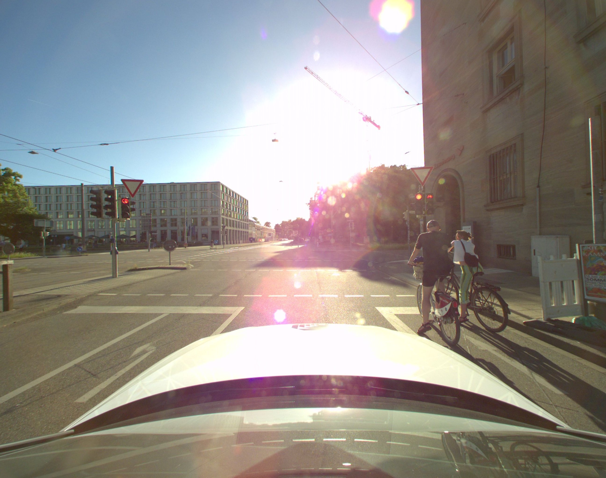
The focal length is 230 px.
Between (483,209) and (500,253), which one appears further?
(483,209)

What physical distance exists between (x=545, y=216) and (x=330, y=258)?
39.1ft

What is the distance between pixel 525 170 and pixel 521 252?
283 centimetres

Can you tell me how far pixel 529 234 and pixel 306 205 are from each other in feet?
151

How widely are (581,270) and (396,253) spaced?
57.6 feet

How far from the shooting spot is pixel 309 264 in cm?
1387

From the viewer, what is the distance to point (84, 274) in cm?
1106

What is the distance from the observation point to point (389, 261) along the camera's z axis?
570 inches

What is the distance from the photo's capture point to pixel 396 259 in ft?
53.7

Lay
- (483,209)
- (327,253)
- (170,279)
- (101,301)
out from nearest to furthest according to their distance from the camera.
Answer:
(101,301)
(170,279)
(483,209)
(327,253)

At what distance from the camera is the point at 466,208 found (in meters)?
10.7

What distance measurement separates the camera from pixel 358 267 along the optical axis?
12456 mm

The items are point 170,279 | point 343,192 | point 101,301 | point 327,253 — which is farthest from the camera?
point 343,192

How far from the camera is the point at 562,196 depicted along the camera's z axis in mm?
6618

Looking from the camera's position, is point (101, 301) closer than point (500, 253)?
Yes

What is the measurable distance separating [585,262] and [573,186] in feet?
14.7

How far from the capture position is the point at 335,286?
7.38m

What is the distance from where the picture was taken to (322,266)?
12.7m

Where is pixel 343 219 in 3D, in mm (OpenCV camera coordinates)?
(7015, -3415, 43919)

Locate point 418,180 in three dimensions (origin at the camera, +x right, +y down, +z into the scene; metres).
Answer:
(4.22, -2.15, 8.61)

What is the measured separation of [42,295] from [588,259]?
40.2 feet

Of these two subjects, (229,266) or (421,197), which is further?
(229,266)

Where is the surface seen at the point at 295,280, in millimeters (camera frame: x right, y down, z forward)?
(-437, 1601, 8527)
